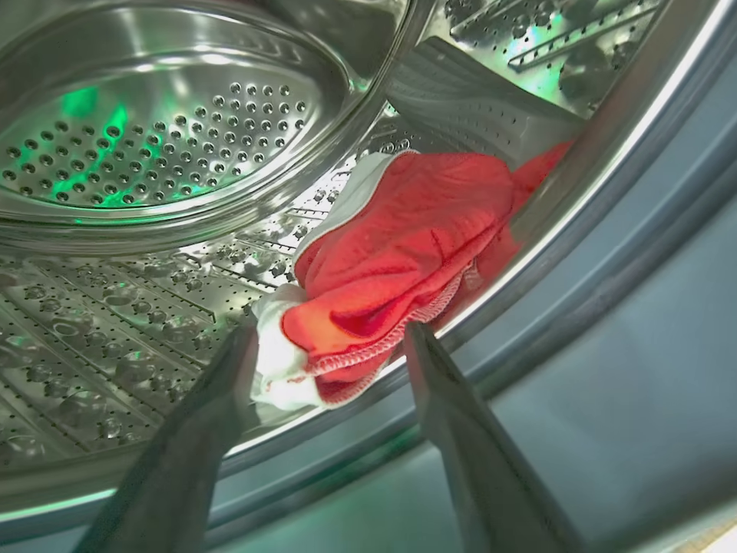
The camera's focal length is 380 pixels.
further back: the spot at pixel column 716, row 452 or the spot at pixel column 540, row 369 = The spot at pixel column 540, row 369
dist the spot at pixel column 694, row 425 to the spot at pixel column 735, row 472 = 14 millimetres
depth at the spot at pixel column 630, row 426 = 123 millimetres
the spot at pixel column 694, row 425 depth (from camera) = 113 millimetres
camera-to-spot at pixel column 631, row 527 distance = 116 millimetres
